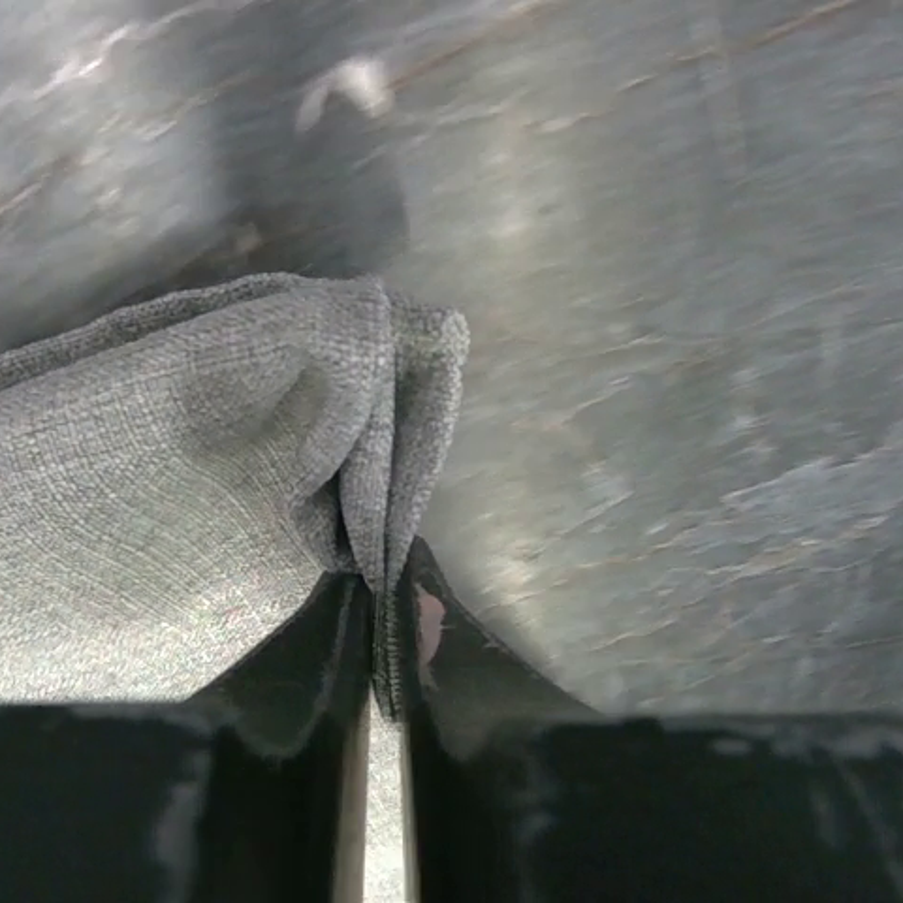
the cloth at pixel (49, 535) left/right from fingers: left 5.6 centimeters
